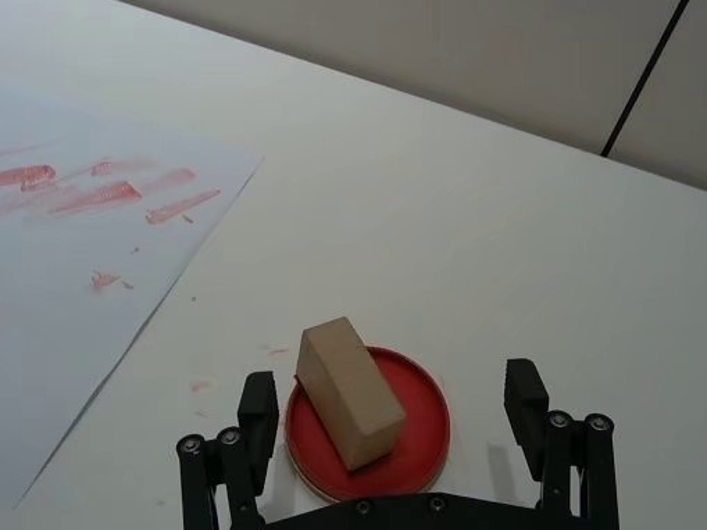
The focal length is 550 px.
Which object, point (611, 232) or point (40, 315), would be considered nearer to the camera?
point (40, 315)

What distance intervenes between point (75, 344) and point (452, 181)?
0.23 meters

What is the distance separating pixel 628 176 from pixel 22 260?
37.0 cm

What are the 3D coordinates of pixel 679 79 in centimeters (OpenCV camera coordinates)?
(21.7, -12.3, 34.5)

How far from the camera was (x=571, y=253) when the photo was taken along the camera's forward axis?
1.042 ft

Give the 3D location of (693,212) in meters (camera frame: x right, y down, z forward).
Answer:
(0.230, -0.035, 0.355)

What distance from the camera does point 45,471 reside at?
0.677ft

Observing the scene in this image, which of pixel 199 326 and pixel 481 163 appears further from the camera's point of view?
pixel 481 163

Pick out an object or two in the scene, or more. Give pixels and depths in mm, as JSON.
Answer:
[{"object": "stamp", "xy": [347, 391], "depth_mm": 199}]

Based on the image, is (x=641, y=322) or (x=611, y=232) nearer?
(x=641, y=322)

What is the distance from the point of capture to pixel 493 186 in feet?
1.13

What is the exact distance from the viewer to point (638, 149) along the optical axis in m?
0.38

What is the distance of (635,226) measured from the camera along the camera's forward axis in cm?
33.9

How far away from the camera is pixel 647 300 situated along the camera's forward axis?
0.30 m

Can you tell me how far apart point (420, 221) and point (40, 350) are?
199 millimetres

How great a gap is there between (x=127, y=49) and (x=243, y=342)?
0.850ft

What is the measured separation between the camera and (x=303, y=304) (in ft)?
0.89

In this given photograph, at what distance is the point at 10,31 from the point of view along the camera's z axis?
38.4 cm
